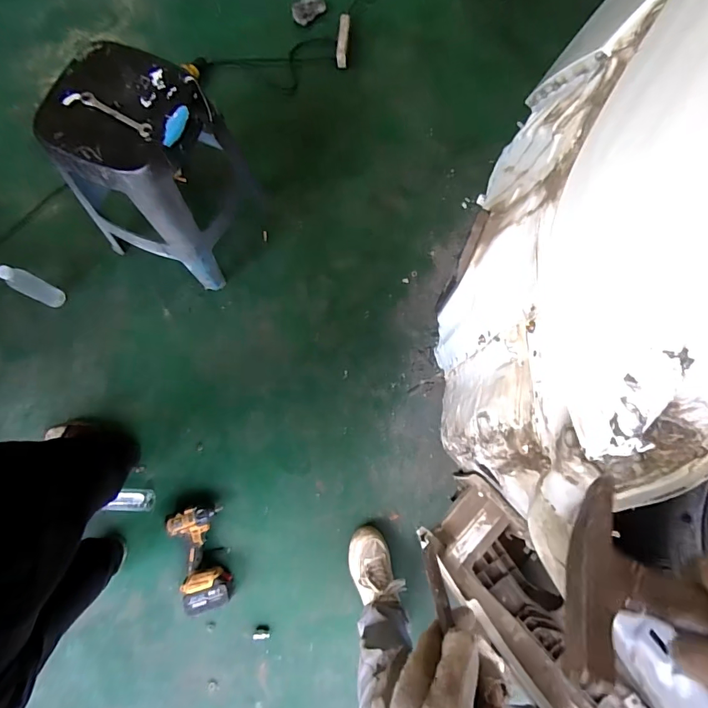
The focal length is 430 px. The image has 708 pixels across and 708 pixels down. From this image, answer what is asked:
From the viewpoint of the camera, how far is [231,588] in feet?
3.655

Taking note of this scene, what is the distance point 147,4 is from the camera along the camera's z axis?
1569 mm

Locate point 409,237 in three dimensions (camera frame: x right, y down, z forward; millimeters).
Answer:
(173, -366, 1353)

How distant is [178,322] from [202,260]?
22.7 cm

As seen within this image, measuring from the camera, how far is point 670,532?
674mm

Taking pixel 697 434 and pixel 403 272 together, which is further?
pixel 403 272

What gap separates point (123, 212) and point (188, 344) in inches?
15.22

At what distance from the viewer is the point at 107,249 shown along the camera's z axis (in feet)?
4.358

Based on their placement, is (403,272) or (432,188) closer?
(403,272)

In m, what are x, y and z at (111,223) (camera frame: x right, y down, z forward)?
(-0.639, -0.343, 1.138)

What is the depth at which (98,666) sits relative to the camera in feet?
3.575

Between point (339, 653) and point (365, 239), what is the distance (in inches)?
45.39

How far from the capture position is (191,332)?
1.279 metres

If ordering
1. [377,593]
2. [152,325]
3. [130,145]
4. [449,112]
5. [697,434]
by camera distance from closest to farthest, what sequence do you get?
[697,434] → [130,145] → [377,593] → [152,325] → [449,112]

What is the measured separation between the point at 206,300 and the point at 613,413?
48.28 inches

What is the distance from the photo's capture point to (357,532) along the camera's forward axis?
1150mm

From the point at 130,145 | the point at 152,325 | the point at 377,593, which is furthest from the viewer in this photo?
the point at 152,325

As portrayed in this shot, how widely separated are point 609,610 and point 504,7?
2148 millimetres

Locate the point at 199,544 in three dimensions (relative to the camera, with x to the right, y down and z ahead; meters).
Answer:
(-0.406, 0.501, 1.136)

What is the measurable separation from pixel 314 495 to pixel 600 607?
103.8 cm

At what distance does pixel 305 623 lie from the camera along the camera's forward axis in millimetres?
1127

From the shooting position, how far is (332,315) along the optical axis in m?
1.293

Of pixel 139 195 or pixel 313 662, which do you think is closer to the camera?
pixel 139 195
